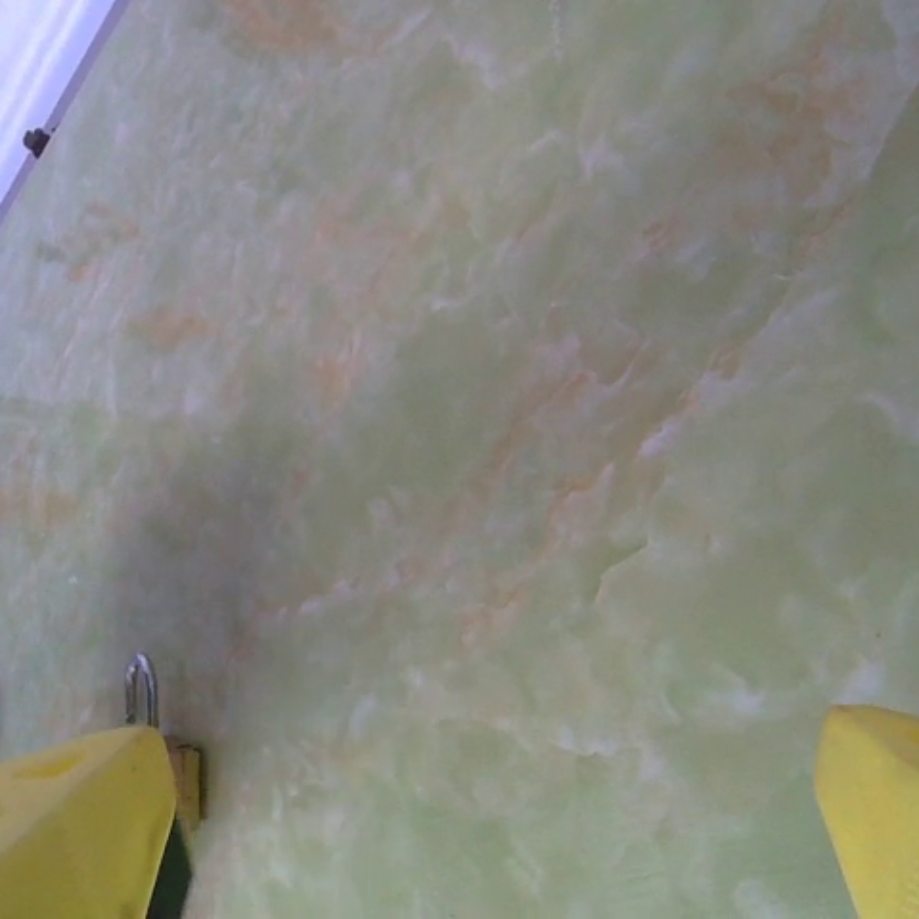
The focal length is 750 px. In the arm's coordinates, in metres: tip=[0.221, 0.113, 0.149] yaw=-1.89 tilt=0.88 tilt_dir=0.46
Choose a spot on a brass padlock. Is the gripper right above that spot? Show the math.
Brass padlock: pixel (184, 755)
Spot straight below the gripper: (827, 650)
Offset right in the picture ≈ -0.296 m
Offset up in the picture ≈ -0.062 m
Picture right, in the arm's axes = (cos(yaw), sin(yaw)) = (cos(-1.89), sin(-1.89)) = (-0.314, -0.949)
Picture up, in the arm's axes = (-sin(yaw), cos(yaw)) = (0.949, -0.314)
Move = offset right × picture right + offset up × picture up = -0.296 × (-0.314, -0.949) + (-0.062) × (0.949, -0.314) = (0.034, 0.300) m
Target = tip + move = (0.221, 0.113) + (0.034, 0.300) = (0.255, 0.413) m
Distance to move = √(0.034² + 0.300²) = 0.302 m
Lined up (within 0.02 m)? 0.302 ≥ 0.02, so no
